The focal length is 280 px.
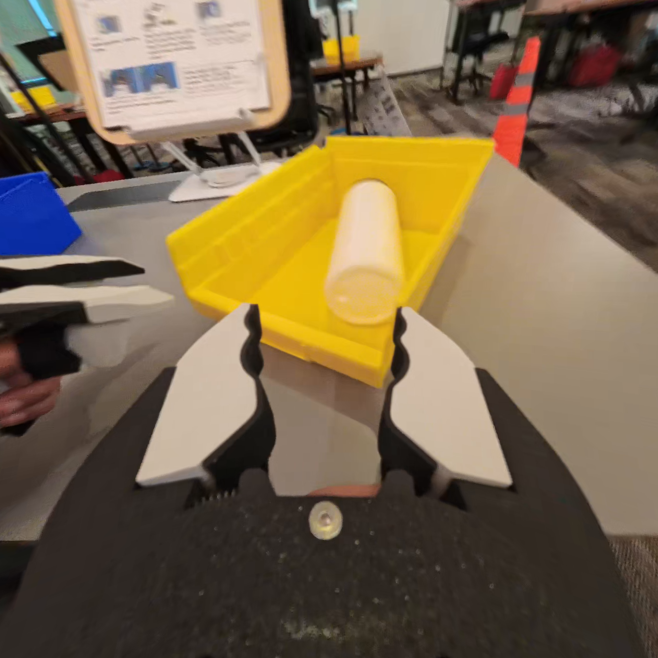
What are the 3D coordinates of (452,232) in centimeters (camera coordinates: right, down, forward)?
(12.4, -9.7, 27.7)

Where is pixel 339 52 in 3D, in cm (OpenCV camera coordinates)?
(5.5, -140.3, 139.9)

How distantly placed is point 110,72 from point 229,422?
0.661 m

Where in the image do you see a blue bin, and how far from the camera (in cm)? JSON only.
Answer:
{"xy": [32, 217], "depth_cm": 42.8}

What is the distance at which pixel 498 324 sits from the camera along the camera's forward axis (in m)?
0.259

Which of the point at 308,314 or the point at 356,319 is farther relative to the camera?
the point at 308,314

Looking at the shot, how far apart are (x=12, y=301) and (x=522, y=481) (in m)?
0.244

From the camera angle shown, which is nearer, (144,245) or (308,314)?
(308,314)

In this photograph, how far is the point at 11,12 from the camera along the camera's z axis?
440.0 centimetres

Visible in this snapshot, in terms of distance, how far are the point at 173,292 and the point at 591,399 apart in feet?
1.426

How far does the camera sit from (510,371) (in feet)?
0.738

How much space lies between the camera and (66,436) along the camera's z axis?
0.236m

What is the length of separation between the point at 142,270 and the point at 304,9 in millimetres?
1807

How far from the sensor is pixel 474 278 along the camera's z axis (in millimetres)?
306

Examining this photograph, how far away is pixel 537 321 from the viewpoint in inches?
10.03

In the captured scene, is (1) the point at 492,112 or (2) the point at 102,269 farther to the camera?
(1) the point at 492,112

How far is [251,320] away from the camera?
0.115 meters

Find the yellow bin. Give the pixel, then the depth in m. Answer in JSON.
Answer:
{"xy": [270, 228], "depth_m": 0.326}

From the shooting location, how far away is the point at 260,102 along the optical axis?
0.444 meters
